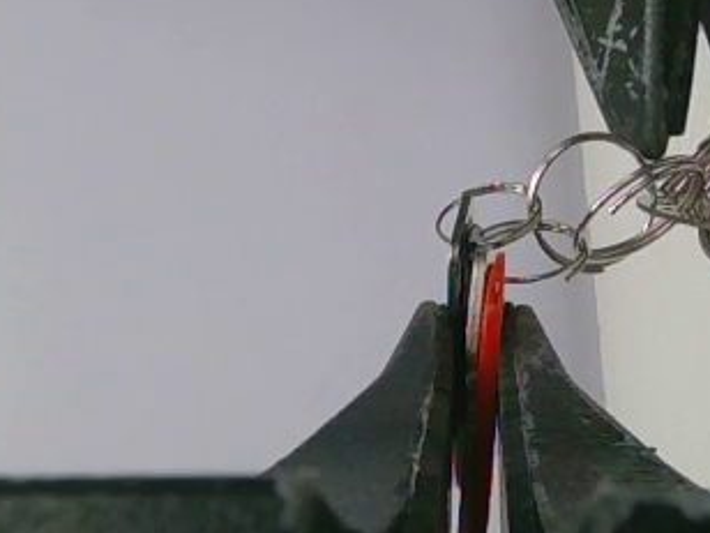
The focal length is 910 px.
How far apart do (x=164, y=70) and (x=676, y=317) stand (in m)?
0.463

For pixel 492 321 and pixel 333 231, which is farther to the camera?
pixel 333 231

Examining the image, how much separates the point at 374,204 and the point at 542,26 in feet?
0.794

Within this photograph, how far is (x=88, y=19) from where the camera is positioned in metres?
0.782

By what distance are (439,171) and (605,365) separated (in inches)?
8.46

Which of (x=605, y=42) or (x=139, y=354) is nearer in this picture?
(x=605, y=42)

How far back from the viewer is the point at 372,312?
0.735 m

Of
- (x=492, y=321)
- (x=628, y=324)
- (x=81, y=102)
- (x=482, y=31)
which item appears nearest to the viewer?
(x=492, y=321)

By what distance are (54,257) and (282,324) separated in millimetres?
179

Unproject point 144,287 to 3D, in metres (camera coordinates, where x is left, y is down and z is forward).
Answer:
(0.159, 0.015, 0.725)

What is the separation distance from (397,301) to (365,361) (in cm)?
5.5

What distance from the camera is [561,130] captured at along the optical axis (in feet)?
2.605

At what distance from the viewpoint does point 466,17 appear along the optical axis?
817 millimetres

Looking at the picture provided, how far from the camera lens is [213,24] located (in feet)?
2.597

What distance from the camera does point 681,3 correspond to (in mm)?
132

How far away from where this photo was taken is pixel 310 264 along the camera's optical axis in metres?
0.741

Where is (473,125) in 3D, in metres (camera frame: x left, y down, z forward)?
(-0.105, -0.124, 0.788)

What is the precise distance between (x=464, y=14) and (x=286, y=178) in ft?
0.754

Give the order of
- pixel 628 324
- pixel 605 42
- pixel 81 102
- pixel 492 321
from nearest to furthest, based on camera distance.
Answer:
1. pixel 492 321
2. pixel 605 42
3. pixel 628 324
4. pixel 81 102

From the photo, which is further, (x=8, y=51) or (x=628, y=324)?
(x=8, y=51)

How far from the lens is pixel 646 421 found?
0.630 metres

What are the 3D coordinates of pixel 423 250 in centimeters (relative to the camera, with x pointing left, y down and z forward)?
(-5.8, -1.4, 75.2)

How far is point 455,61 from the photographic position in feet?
2.637
